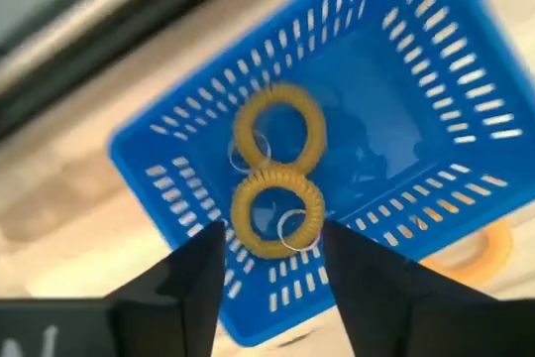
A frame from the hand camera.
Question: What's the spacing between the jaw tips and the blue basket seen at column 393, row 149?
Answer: About 10.2cm

